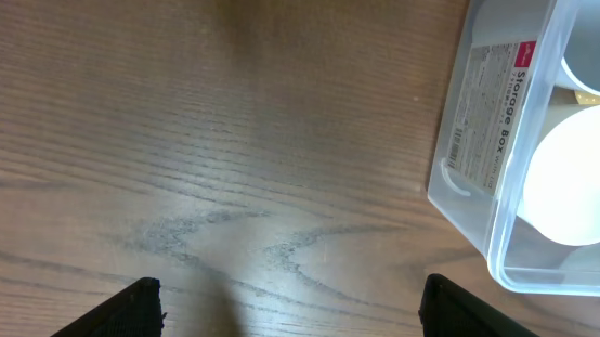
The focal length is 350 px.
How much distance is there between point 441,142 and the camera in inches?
10.09

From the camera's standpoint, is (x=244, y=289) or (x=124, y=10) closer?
(x=124, y=10)

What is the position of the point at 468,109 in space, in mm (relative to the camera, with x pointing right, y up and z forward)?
(104, 36, 223)

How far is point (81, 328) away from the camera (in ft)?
0.222

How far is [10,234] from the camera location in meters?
0.240

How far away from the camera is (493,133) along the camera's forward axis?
19.2 cm

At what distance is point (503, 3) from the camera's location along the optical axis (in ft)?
0.662

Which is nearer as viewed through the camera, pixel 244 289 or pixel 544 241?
pixel 544 241

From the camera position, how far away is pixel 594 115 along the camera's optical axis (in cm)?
17.9

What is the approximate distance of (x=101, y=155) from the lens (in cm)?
23.4

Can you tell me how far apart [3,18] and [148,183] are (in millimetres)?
131

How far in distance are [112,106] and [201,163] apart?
0.226 feet

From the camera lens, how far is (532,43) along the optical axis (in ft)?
0.562

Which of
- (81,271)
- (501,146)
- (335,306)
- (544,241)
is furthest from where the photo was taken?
(335,306)

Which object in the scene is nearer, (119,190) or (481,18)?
(481,18)

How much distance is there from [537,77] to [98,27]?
0.794 feet

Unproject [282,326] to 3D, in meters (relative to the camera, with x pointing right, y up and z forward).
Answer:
(-0.015, -0.134, 0.296)

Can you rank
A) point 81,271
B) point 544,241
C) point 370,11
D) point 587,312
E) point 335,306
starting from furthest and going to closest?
point 587,312
point 335,306
point 81,271
point 370,11
point 544,241

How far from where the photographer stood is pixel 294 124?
0.247 m

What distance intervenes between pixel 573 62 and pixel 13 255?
0.368m

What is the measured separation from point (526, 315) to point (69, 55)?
16.78 inches

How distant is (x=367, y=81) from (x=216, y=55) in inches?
4.09

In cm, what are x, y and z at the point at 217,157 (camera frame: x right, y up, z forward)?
(-5.9, 0.8, 24.6)
